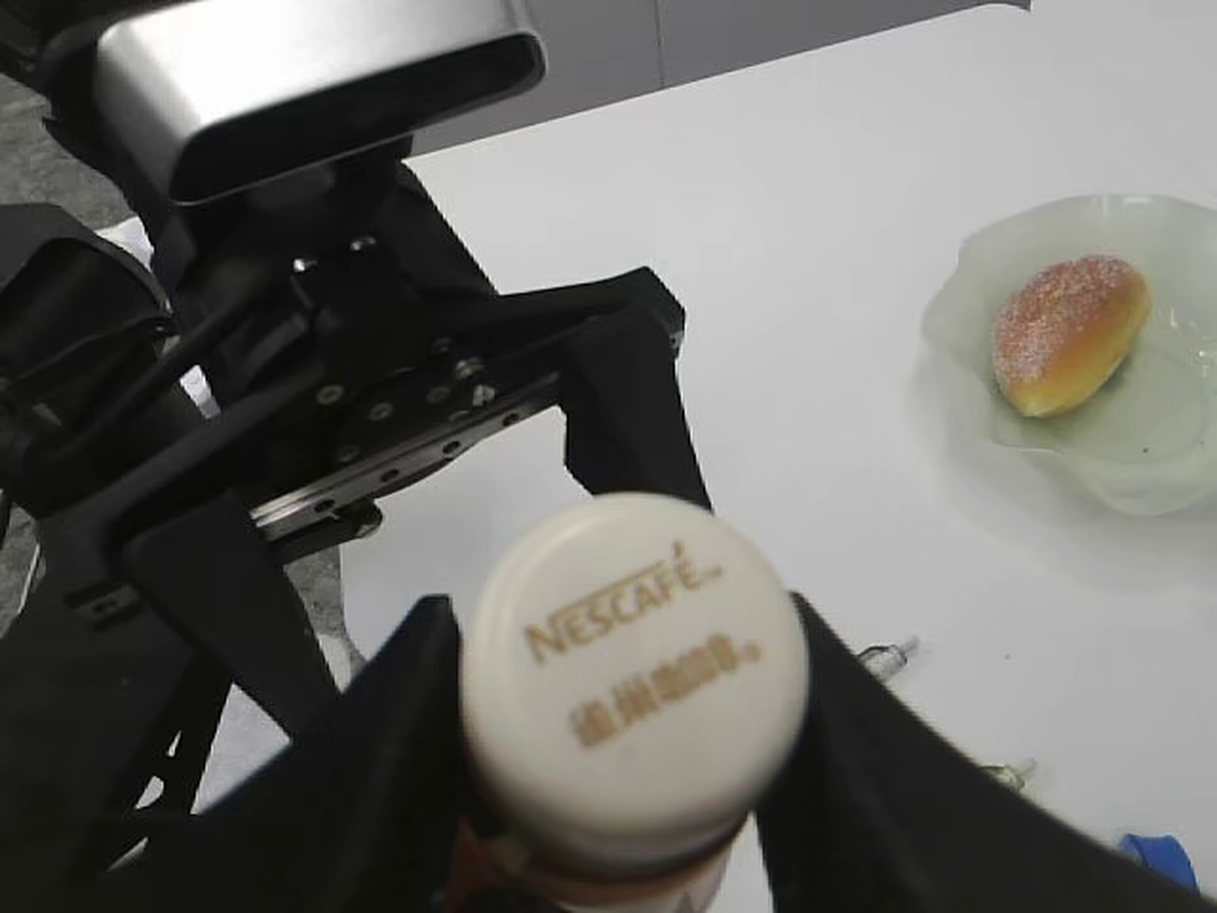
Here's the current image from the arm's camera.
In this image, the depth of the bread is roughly 53.0 cm.
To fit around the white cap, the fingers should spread 3.2 cm.
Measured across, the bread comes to 7.0 cm.
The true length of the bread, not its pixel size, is 10.6 cm.
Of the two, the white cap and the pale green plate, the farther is the pale green plate.
